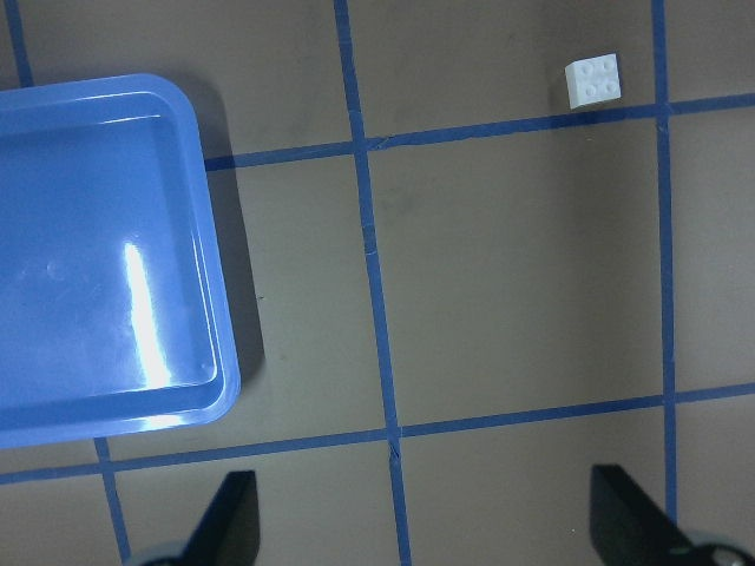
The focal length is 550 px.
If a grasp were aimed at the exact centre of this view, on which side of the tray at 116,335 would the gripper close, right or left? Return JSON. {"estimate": "right"}
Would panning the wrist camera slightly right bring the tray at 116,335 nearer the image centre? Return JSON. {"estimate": "no"}
